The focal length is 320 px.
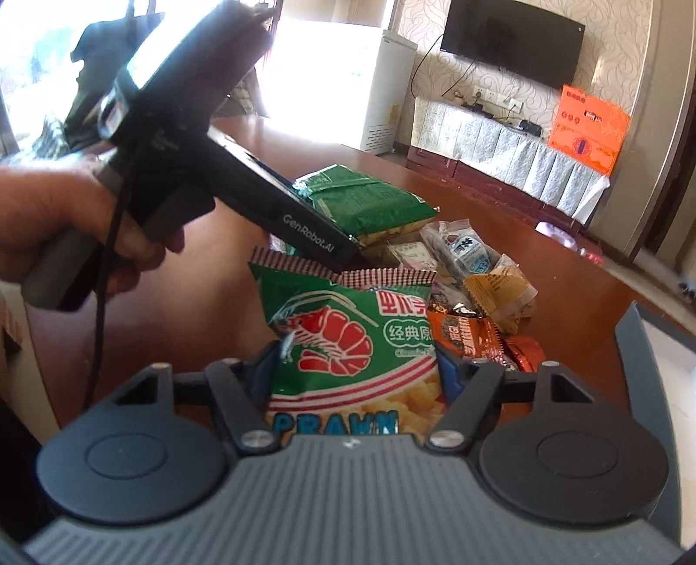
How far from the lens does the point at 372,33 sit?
1.505 meters

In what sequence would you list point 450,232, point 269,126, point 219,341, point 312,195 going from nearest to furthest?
point 219,341 < point 312,195 < point 450,232 < point 269,126

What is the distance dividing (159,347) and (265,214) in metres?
0.123

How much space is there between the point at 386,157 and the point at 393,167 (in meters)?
1.787

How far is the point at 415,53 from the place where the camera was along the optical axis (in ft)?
6.274

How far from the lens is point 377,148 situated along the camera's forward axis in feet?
7.079

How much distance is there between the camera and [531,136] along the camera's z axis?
5.264 feet

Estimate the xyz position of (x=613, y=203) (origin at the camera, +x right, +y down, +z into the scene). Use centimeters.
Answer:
(176.3, -42.5, 162.8)

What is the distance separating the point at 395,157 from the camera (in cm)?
229.8

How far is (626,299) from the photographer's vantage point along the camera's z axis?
0.359m

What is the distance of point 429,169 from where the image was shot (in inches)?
77.72

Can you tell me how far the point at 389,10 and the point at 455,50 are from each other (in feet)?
2.194

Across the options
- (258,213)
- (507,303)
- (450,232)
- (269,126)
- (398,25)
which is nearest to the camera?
(258,213)

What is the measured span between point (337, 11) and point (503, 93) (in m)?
1.564

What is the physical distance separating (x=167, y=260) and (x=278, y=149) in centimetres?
36.5

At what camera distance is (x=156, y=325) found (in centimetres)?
19.6

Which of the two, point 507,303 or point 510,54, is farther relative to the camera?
point 510,54

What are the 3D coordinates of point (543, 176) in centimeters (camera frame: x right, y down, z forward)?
(106.7, -50.4, 154.1)

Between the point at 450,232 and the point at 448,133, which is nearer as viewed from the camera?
the point at 450,232

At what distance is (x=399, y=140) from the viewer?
2.335 m

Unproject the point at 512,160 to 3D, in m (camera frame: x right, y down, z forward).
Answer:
(0.908, -0.607, 1.617)

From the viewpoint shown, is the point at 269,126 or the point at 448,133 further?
the point at 448,133

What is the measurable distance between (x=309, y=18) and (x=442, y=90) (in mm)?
1237
